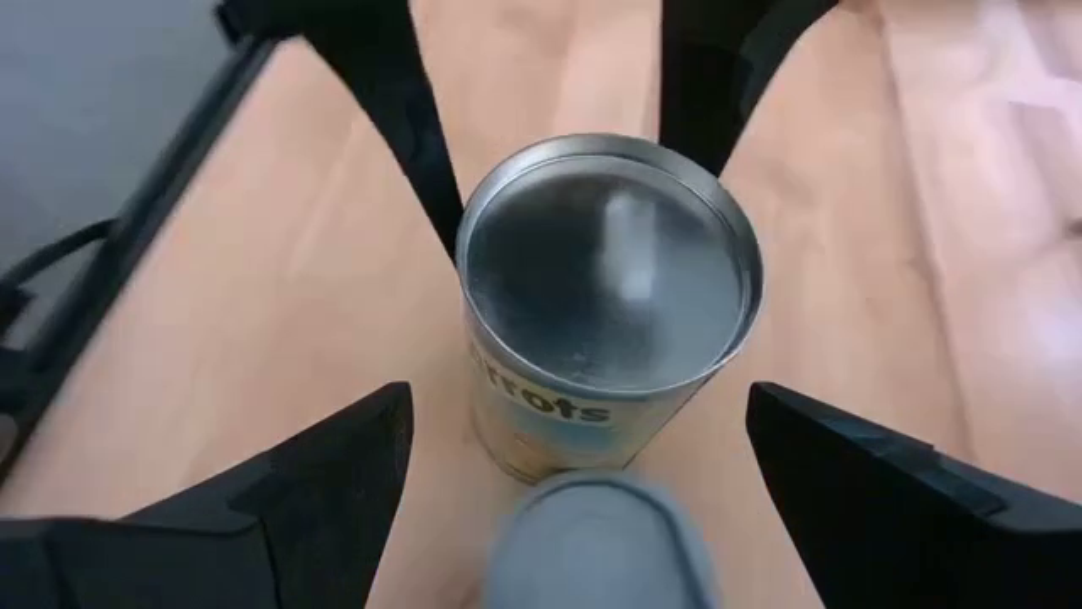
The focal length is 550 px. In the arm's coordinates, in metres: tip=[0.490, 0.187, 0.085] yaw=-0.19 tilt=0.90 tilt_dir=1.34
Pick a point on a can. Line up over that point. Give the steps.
Can: pixel (611, 261)
Going straight down, the gripper lands at: (590, 401)
Error right in the image ≈ 0.005 m
Error up in the image ≈ 0.028 m
Image right, in the arm's axes = (cos(yaw), sin(yaw)) = (cos(-0.19), sin(-0.19)) = (0.982, -0.189)
Image up, in the arm's axes = (-sin(yaw), cos(yaw)) = (0.189, 0.982)
Move = error right × image right + error up × image up = 0.005 × (0.982, -0.189) + 0.028 × (0.189, 0.982) = (0.010, 0.027) m
Goal = tip + move = (0.490, 0.187) + (0.010, 0.027) = (0.500, 0.214) m
Length of the move = √(0.010² + 0.027²) = 0.029 m
Lined up before moving (within 0.02 m)? 0.029 ≥ 0.02, so no
